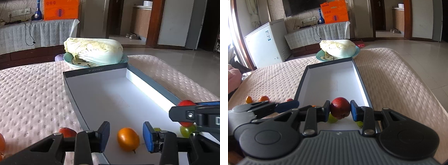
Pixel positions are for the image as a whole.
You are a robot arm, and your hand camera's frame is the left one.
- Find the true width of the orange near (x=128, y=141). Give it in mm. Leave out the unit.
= 33
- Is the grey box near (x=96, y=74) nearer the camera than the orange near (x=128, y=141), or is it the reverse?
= orange
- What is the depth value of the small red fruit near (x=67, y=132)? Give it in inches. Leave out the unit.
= 7.2
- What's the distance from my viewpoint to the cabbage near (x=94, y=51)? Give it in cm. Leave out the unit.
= 39.7
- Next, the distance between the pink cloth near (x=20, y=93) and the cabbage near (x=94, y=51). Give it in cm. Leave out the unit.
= 23.3
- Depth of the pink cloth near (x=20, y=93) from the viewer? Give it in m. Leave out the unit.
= 0.274
